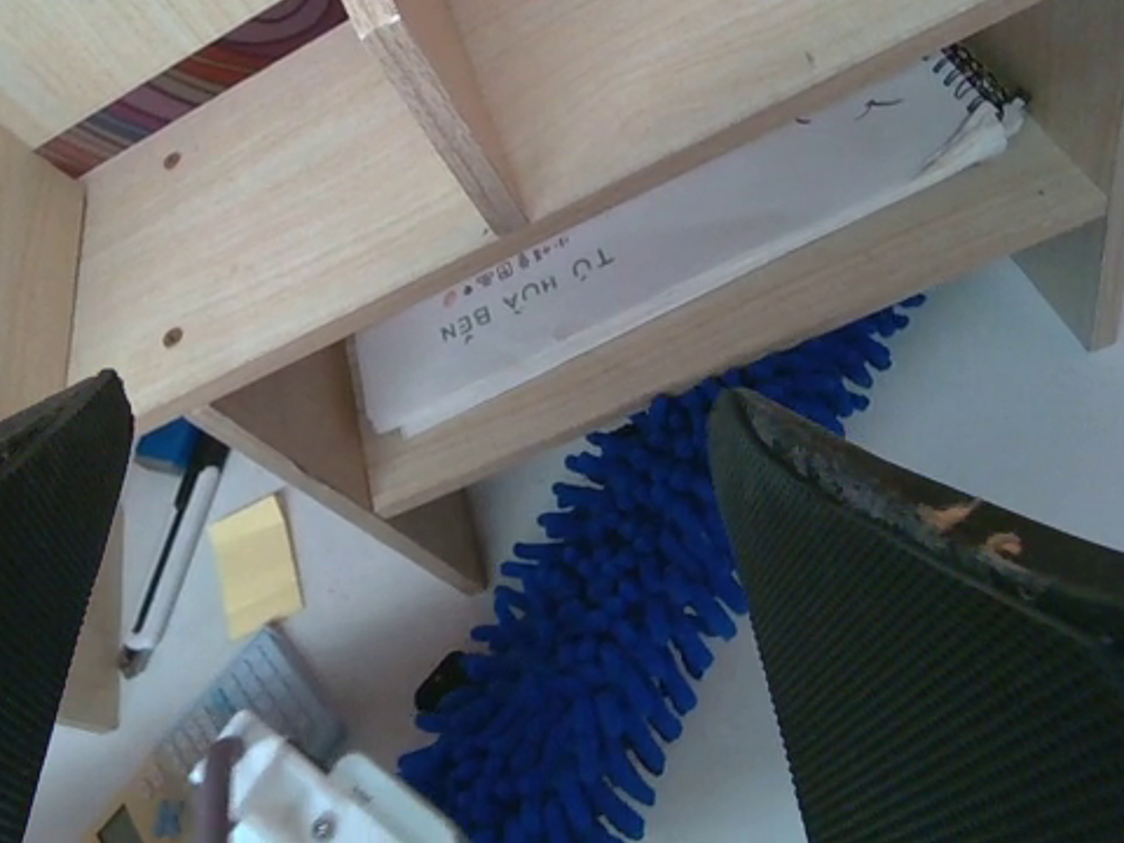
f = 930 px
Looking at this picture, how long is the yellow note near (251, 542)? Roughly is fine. 7 cm
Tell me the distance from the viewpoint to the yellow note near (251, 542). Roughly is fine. 58 cm
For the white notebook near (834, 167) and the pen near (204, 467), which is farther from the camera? the pen
